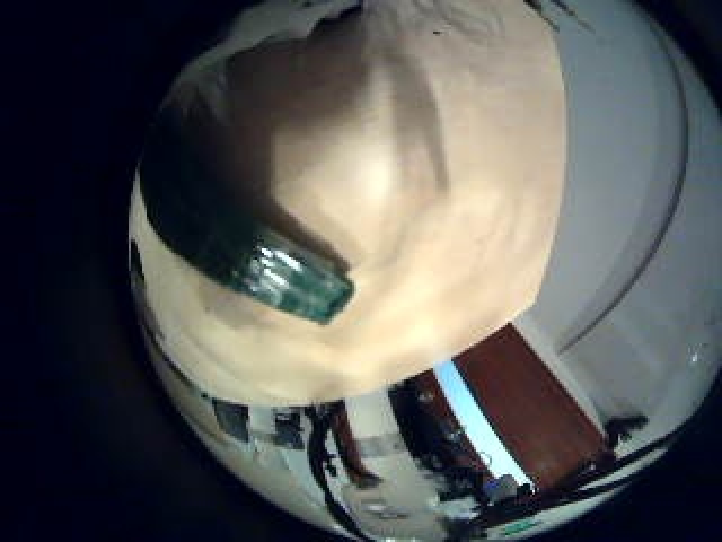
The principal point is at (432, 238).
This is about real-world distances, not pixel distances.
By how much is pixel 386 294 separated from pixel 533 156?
12.4cm

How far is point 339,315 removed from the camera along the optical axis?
9.1cm

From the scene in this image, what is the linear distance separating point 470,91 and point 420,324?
0.154m

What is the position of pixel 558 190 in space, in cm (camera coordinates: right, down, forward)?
(10.5, -4.0, 11.9)

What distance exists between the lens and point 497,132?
0.236 ft

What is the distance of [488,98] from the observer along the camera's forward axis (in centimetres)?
6.1

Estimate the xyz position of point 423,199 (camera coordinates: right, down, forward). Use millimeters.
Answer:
(-5, -18, 76)

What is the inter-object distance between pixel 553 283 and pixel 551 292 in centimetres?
8.2

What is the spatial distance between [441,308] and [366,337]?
6.3 centimetres

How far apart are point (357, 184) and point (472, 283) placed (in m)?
0.107

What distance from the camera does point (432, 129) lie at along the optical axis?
0.061 metres

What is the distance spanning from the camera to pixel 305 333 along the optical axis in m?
0.087

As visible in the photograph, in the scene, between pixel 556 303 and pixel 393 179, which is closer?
pixel 393 179

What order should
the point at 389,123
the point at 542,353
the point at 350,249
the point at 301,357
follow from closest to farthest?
the point at 389,123 → the point at 350,249 → the point at 301,357 → the point at 542,353

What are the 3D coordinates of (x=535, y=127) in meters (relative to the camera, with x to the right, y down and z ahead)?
(0.061, -0.066, 0.079)

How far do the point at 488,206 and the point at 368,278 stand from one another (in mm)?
78

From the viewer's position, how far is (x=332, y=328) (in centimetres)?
9.4

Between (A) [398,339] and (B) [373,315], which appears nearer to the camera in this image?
(B) [373,315]

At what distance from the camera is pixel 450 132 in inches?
2.52

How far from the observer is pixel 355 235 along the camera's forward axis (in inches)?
2.80

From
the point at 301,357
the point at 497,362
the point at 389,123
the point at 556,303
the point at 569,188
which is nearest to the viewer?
the point at 389,123

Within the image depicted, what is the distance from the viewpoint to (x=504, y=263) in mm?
133

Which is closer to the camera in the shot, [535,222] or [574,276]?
[535,222]
